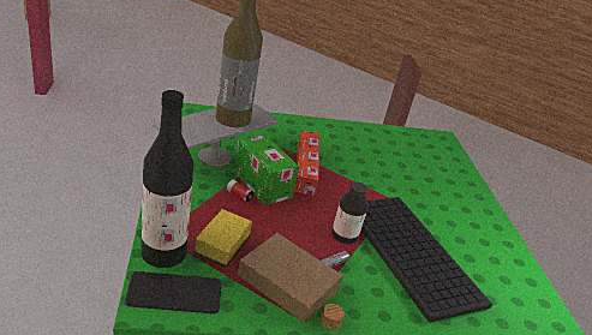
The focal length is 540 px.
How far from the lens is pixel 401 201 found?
1.143 metres

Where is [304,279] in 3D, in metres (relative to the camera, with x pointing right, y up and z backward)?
(0.013, -0.180, -0.871)

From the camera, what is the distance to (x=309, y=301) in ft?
2.731

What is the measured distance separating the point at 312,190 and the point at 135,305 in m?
0.449

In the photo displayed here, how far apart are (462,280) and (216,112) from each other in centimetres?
57.9

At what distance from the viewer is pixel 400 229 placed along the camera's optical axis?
3.463 feet

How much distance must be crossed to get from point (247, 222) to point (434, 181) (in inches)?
20.01

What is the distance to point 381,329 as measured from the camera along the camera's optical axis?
866 millimetres

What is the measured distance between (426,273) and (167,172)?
492 mm

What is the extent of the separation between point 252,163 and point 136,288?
0.353m

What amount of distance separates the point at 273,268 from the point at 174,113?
303 millimetres

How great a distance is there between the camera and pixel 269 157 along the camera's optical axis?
3.504ft

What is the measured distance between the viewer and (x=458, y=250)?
3.503ft

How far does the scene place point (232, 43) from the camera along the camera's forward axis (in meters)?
1.022

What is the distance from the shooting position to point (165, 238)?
846 millimetres

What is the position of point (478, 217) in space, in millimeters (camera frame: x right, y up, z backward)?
(388, -108, -1172)

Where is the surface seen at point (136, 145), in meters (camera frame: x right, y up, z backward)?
(-0.797, 0.107, -2.649)

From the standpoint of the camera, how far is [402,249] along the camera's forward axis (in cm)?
100.9
